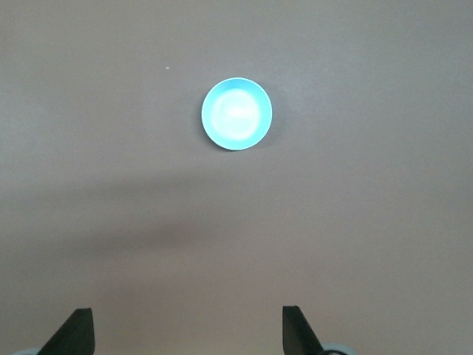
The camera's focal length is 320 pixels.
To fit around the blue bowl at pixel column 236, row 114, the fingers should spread 12.7 centimetres.
